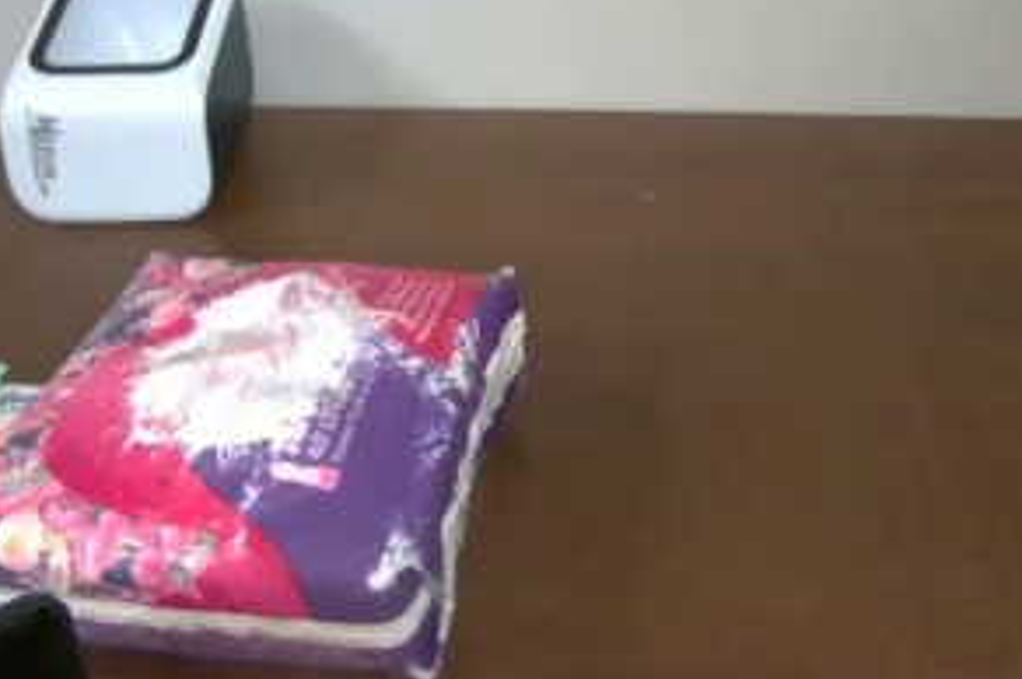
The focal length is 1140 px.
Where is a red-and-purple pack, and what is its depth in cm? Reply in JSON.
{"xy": [222, 481], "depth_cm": 27.6}
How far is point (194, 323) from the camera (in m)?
0.332
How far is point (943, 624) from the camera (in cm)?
31.5
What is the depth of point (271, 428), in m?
0.289
